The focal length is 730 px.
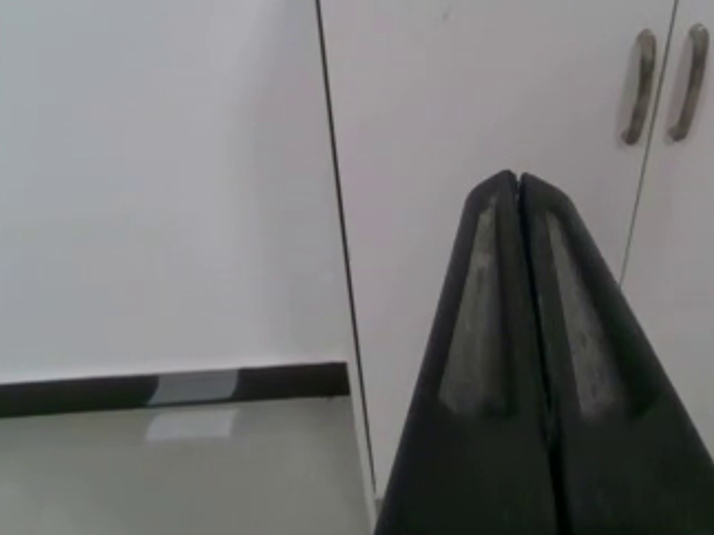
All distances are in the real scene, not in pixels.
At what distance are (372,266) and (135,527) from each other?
546mm

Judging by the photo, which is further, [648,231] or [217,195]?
[217,195]

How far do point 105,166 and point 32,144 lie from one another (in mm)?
70

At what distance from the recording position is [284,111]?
0.75 m

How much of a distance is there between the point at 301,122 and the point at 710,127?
1.326 feet

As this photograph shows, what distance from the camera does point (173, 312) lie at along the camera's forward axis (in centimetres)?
94.7

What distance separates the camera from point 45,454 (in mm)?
1020

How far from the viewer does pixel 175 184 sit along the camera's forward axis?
81.1 centimetres

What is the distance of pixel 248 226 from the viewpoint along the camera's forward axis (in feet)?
2.79

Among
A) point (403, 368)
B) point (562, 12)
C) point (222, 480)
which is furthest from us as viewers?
point (222, 480)

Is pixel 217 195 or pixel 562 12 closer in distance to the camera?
pixel 562 12

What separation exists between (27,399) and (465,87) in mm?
817

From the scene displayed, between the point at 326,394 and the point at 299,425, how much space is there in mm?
58

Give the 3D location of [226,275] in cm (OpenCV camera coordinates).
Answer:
(-15.3, 0.8, 90.3)

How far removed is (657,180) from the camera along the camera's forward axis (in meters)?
0.52

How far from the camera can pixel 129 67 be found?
0.72 metres

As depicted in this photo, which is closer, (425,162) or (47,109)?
(425,162)

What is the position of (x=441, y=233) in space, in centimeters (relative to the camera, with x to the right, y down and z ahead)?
(6.6, -2.7, 55.4)

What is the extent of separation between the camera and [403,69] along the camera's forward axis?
46.6 cm

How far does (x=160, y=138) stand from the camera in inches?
30.41

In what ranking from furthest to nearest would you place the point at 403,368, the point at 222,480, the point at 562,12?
the point at 222,480
the point at 403,368
the point at 562,12

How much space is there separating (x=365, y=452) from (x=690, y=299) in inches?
13.94

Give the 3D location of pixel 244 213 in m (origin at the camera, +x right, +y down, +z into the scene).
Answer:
(-0.123, -0.062, 0.837)
